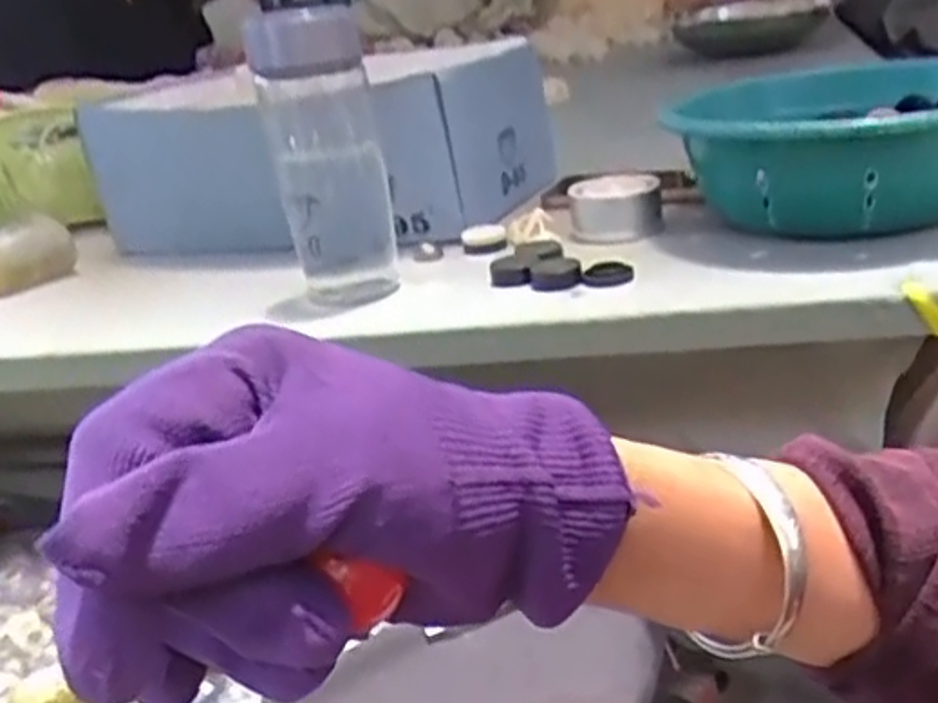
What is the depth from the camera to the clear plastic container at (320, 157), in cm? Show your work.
Edges: (294, 7), (354, 306)
Actual span across the line of sight ≈ 19.6 cm
Apparent span = √((354 - 294)² + (306 - 7)²) = 305 px
Focal length ≈ 1010 px
Depth = focal length · actual span / apparent span = 1010 · 19.6 / 305 = 64.9 cm
